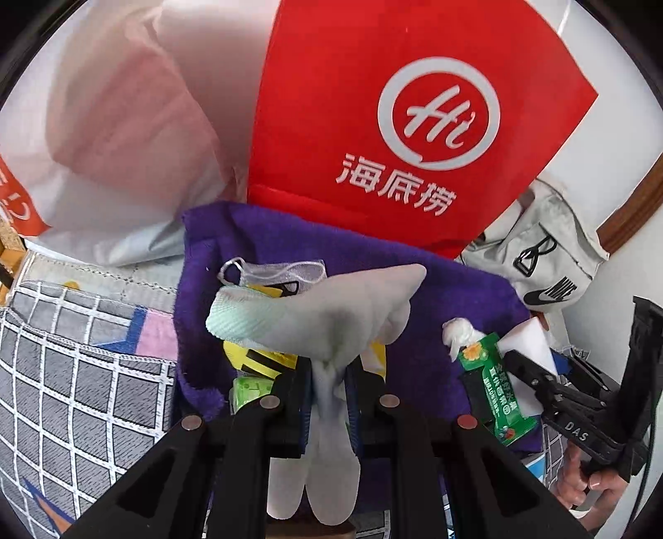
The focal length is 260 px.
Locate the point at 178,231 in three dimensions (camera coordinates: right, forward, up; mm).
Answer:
(-109, 162, 42)

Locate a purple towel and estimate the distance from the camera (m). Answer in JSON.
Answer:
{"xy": [452, 303], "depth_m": 0.251}

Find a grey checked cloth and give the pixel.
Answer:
[71,382]

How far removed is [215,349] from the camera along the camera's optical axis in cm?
14.1

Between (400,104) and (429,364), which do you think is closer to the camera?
(400,104)

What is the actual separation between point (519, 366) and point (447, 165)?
0.167 meters

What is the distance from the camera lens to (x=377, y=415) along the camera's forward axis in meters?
0.074

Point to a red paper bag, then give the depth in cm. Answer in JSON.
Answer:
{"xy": [398, 120], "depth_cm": 13.0}

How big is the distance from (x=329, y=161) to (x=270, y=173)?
4.6 centimetres

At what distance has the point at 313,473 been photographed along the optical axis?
9.0 centimetres

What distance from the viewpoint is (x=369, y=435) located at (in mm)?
66

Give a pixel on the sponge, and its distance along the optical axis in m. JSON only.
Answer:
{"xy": [528, 344], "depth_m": 0.167}

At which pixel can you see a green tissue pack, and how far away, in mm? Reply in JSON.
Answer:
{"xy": [493, 390], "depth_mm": 204}

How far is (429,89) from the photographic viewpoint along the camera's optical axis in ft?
0.351

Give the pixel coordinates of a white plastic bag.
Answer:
(108, 137)

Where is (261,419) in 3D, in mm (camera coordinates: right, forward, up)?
(-20, 68, -39)

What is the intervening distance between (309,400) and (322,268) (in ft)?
0.465

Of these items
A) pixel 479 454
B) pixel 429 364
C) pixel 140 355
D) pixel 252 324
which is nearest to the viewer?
pixel 479 454

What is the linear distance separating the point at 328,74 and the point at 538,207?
0.251 meters

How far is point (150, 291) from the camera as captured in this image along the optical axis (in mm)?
168

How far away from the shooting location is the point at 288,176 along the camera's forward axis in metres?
0.178

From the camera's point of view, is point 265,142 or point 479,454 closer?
point 479,454

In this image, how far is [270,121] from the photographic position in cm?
13.7
